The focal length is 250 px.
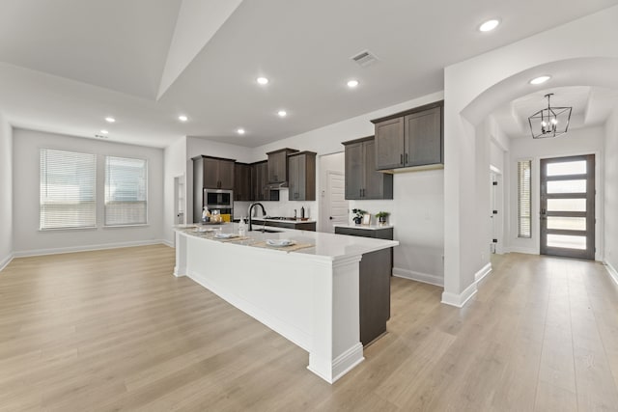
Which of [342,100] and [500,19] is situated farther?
[342,100]

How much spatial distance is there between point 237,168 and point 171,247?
2.90 m

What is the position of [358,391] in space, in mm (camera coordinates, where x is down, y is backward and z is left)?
(1217, -1670, -326)

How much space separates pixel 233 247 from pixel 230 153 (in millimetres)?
4646

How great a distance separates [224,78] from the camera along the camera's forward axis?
3.37 meters

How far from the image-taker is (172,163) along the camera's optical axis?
7.25 m

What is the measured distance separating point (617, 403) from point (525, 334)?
0.84m

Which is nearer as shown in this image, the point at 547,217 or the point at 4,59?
the point at 4,59

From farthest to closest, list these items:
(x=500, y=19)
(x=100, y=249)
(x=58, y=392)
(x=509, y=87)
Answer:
(x=100, y=249) → (x=509, y=87) → (x=500, y=19) → (x=58, y=392)

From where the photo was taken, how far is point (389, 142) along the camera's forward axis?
380cm

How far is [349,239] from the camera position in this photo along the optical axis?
2.54 metres

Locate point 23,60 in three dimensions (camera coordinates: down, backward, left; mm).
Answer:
(-1814, -3166, 3550)

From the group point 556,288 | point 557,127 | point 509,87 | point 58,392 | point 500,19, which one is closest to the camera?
point 58,392

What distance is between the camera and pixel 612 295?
335 centimetres

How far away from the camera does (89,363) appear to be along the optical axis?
200 centimetres

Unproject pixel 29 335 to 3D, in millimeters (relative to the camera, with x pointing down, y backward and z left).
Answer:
(1224, -2406, 2644)

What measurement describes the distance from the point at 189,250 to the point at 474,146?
4.61m

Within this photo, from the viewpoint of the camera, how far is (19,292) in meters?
3.54

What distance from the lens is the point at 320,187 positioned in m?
5.71

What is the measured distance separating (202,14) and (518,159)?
7.29 m

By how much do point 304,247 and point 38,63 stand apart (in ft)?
13.8

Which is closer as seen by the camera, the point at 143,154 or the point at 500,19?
the point at 500,19

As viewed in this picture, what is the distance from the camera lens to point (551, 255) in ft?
19.4
